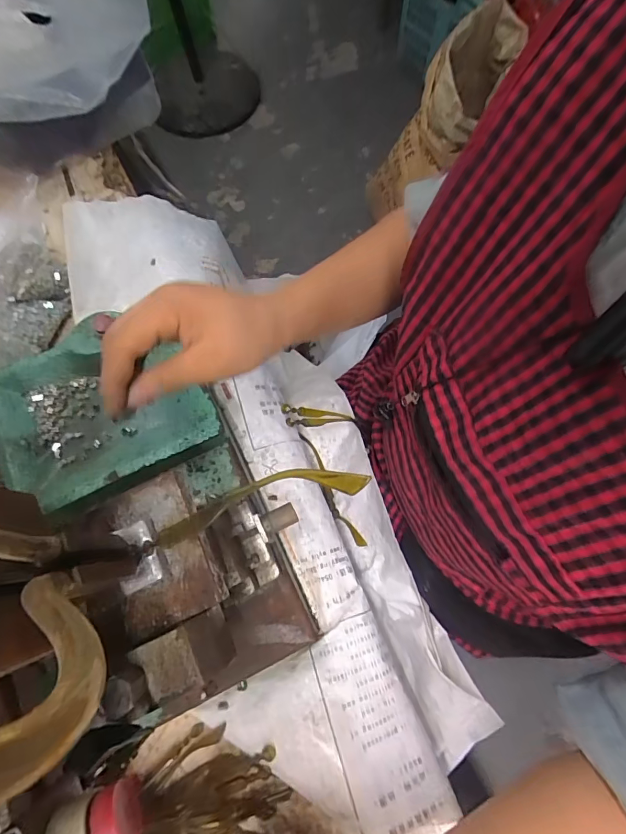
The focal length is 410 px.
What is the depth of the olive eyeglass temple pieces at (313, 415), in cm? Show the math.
Endpoints: (282, 411), (354, 421)
Actual span ≈ 9.2 cm
Apparent span = sqrt((354 - 282)^2 + (421 - 411)^2) = 73 px
Depth = focal length * actual span / apparent span = 410 * 9.2 / 73 = 51.7 cm
